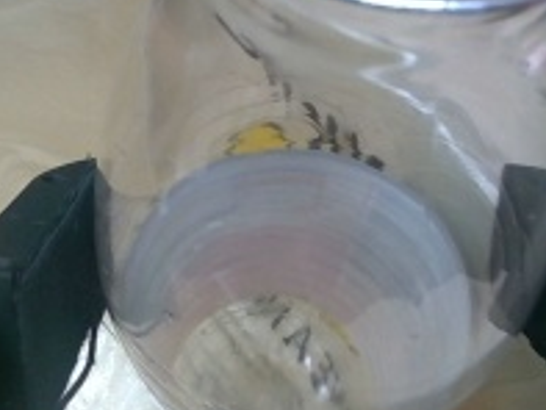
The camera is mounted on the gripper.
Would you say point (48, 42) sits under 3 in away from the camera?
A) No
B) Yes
A) No
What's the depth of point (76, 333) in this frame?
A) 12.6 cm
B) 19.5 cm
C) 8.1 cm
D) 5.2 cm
C) 8.1 cm
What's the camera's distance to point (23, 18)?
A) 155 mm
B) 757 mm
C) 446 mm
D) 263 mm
A) 155 mm
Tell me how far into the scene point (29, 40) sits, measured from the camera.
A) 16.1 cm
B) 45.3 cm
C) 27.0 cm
A) 16.1 cm
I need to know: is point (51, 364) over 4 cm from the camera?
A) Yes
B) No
A) Yes
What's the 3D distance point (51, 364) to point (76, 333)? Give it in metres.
0.008 m.
